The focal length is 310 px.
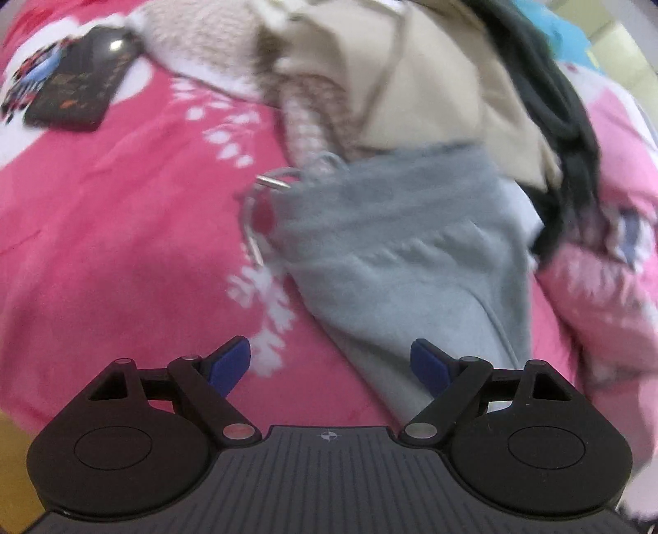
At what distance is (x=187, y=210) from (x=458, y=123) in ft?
0.727

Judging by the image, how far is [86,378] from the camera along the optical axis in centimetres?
11.4

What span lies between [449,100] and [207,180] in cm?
20.4

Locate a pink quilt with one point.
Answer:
(608, 263)

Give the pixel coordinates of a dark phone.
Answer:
(78, 90)

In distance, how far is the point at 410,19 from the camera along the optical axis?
21.4 centimetres

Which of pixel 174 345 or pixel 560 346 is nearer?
pixel 174 345

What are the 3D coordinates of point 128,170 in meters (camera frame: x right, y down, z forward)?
(-0.136, -0.067, 0.164)

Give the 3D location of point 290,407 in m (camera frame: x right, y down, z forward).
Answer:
(-0.025, 0.084, 0.173)

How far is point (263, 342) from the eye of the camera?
0.595 feet

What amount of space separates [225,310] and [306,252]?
6.2cm

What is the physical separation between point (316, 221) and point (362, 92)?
0.415 feet

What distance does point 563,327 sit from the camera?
51.7 centimetres

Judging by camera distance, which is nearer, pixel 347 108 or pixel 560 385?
pixel 560 385

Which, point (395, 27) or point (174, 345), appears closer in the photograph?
point (174, 345)

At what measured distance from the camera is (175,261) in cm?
16.8

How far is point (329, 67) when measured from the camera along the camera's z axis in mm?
229

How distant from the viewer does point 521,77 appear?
0.683 feet

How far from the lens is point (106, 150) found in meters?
0.161

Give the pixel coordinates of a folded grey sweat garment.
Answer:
(403,263)

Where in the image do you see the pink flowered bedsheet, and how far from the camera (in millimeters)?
[123,229], 152 millimeters
